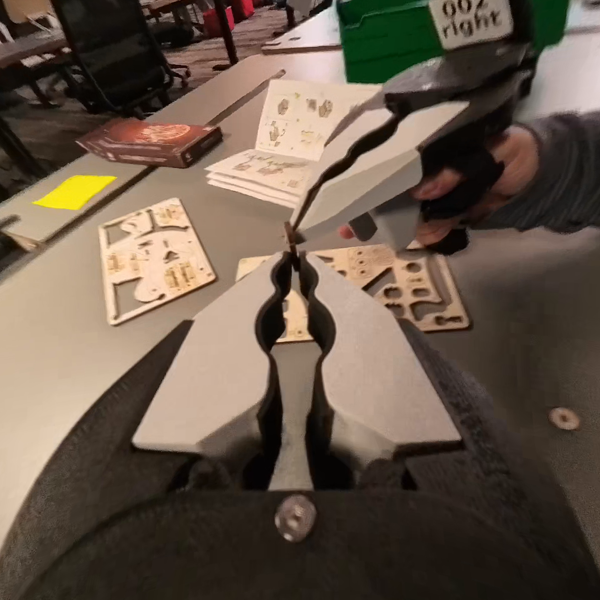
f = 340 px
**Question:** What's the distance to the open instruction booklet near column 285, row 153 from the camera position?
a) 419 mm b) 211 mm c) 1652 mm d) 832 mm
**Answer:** a

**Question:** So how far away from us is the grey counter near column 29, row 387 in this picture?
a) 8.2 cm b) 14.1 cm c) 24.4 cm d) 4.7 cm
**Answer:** c

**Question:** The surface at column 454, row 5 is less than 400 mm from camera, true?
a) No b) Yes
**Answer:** b

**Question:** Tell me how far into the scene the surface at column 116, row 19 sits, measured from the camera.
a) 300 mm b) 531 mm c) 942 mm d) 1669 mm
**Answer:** d

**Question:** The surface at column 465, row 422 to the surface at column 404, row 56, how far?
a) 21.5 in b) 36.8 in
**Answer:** a

